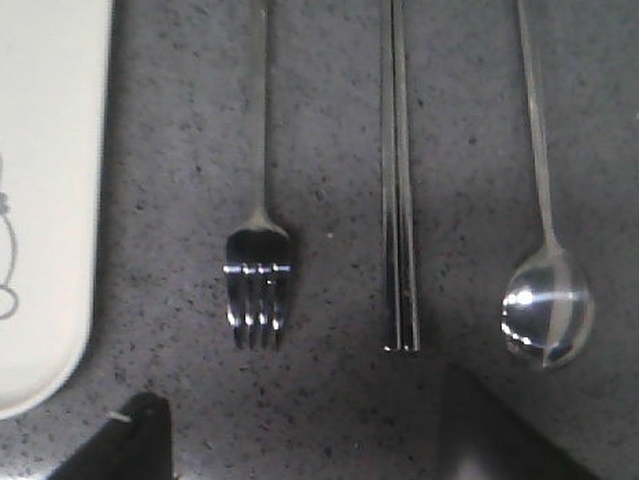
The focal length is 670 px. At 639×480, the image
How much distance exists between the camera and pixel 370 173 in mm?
276

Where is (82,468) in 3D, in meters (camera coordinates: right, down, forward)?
(-0.030, 0.029, 0.086)

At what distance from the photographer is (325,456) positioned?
251mm

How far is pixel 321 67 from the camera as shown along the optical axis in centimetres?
28.4

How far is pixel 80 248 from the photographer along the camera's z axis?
25.4cm

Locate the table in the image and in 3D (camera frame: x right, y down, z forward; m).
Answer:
(314,435), at (-0.002, 0.073, 0.252)

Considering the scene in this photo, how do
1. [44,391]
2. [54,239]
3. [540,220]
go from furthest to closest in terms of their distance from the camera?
1. [540,220]
2. [54,239]
3. [44,391]

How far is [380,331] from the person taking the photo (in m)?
0.263

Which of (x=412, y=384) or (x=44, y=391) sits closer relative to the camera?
(x=44, y=391)

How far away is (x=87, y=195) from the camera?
254 millimetres

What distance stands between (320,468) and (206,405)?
48 millimetres

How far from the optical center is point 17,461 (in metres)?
0.238

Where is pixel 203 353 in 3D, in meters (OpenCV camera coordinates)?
(-0.044, 0.043, 0.254)

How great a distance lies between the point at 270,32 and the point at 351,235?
9.3 cm

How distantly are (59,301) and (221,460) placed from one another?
0.084 metres

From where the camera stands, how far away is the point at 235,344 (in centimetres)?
25.5

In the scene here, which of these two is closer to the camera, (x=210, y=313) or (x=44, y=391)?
(x=44, y=391)

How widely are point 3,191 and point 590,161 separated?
23.6 cm
